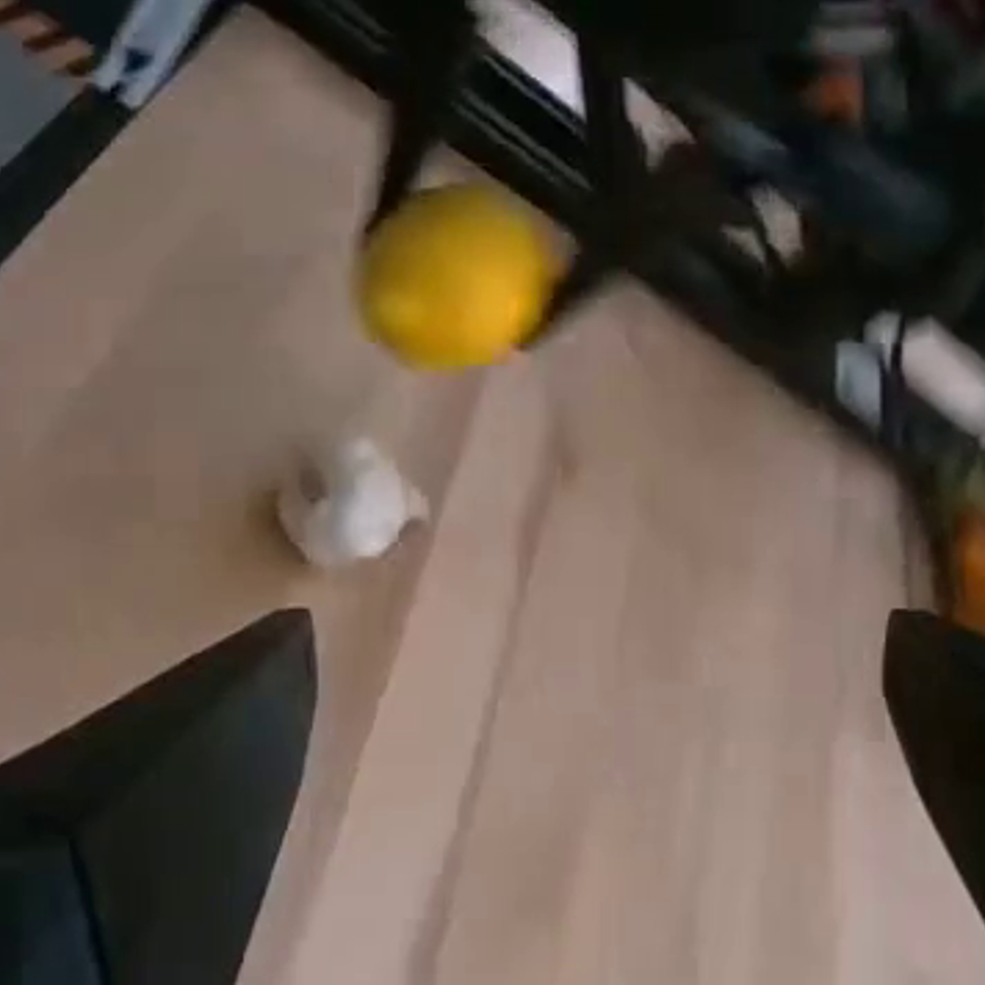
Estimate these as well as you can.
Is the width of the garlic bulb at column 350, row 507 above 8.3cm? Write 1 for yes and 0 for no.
0
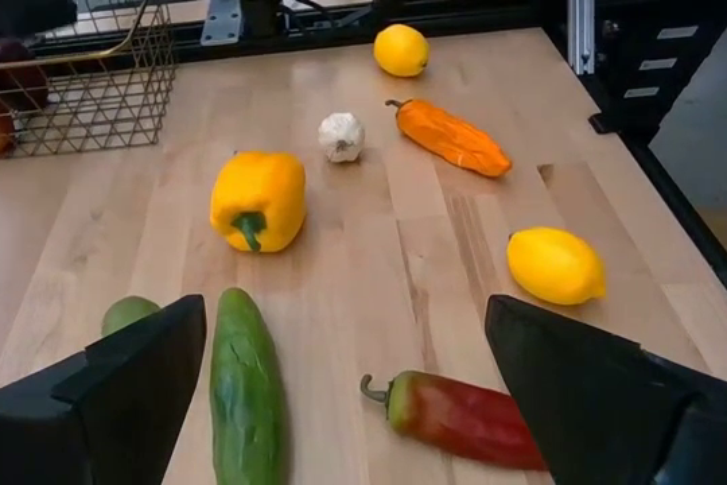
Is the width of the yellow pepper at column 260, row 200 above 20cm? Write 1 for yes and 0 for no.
0
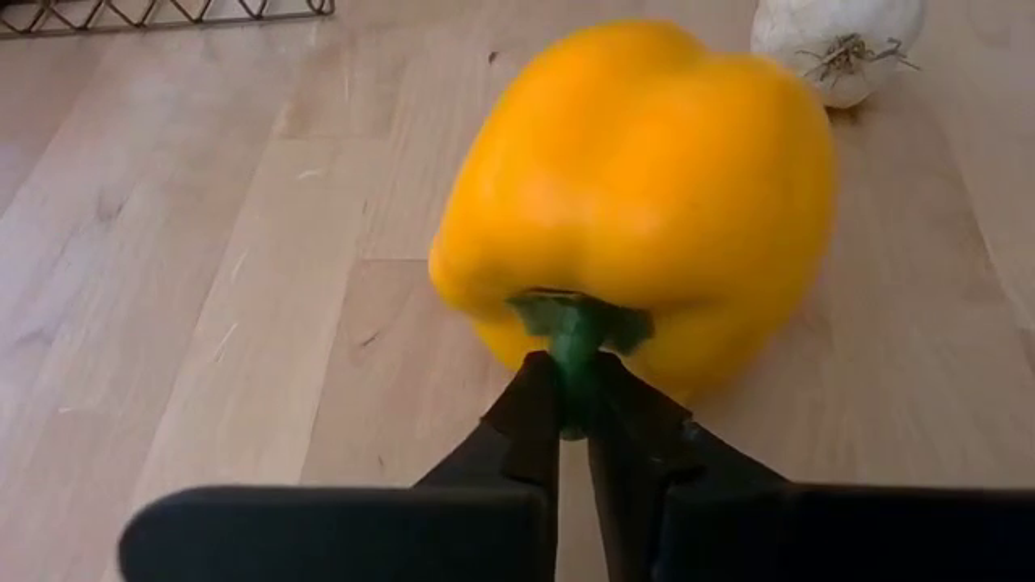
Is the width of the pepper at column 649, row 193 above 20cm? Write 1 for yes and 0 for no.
0
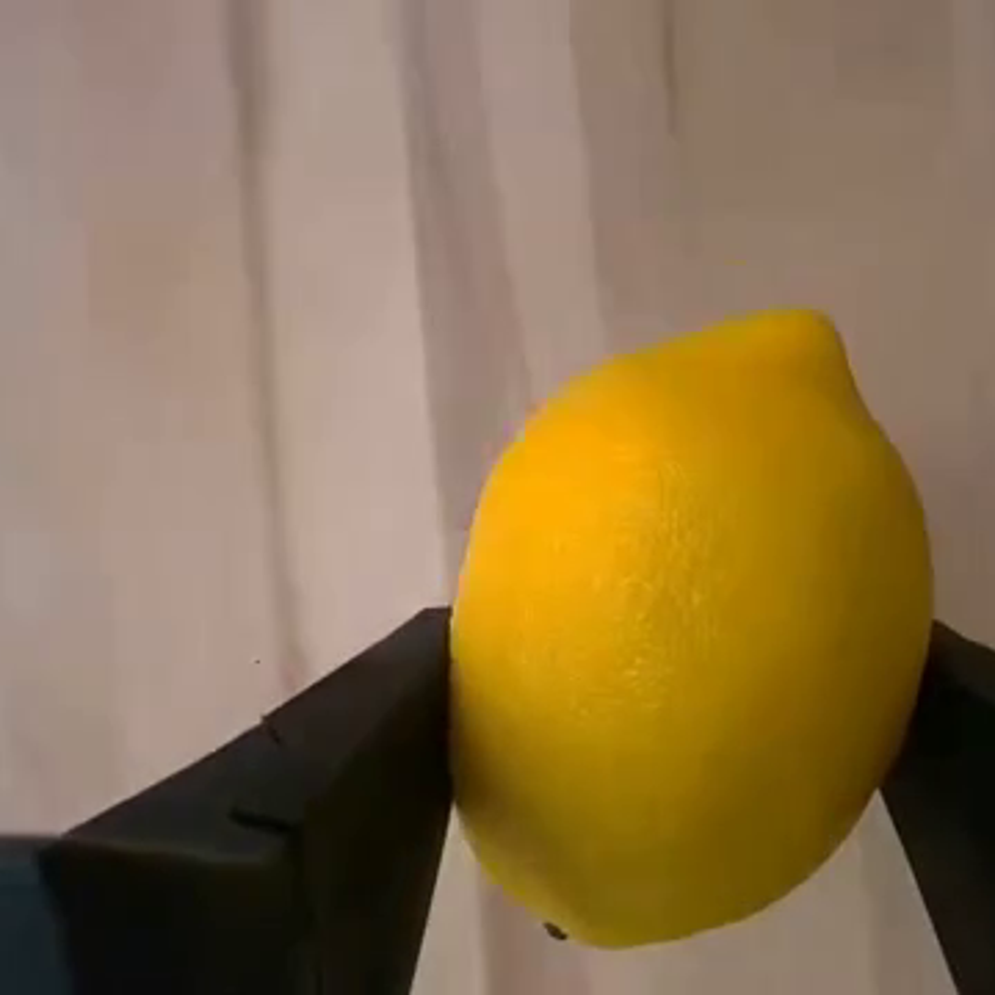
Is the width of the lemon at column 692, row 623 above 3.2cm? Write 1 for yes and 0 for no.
1
